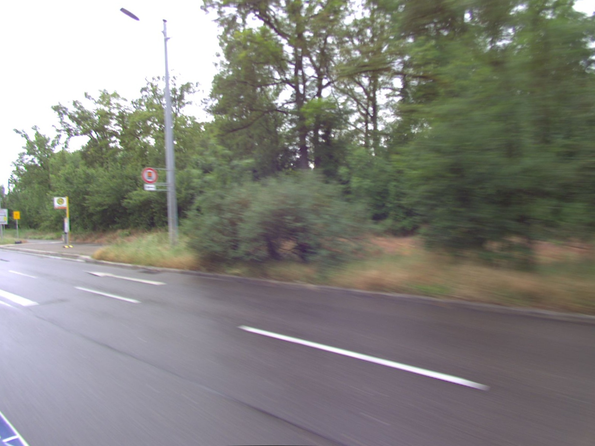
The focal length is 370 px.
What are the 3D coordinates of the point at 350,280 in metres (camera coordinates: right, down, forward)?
(1.10, 1.17, 7.87)

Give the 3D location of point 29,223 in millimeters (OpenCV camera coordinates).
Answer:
(-35310, 29, 46880)

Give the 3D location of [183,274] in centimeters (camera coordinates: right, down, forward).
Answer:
(-346, 151, 1100)

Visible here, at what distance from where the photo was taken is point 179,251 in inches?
531

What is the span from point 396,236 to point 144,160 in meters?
25.0

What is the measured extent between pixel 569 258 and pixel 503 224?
121cm

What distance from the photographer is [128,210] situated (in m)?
26.8

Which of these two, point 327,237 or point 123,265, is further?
point 123,265

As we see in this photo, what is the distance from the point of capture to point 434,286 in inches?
278

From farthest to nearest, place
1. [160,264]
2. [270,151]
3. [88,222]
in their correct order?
[88,222] > [270,151] > [160,264]

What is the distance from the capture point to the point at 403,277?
7.37 meters

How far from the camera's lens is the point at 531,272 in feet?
22.7

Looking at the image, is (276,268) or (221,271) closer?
(276,268)

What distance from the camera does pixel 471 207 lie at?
7.50 meters

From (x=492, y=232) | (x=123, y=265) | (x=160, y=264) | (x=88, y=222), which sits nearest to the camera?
(x=492, y=232)

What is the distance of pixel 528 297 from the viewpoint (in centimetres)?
606

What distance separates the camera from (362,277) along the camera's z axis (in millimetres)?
7791

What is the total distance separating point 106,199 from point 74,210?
375 cm

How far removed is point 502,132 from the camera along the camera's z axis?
6.19m

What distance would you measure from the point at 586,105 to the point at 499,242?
2463 mm

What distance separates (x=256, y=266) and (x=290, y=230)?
1532 millimetres

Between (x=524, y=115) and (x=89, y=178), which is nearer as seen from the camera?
(x=524, y=115)

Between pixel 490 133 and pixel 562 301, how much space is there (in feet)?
8.91
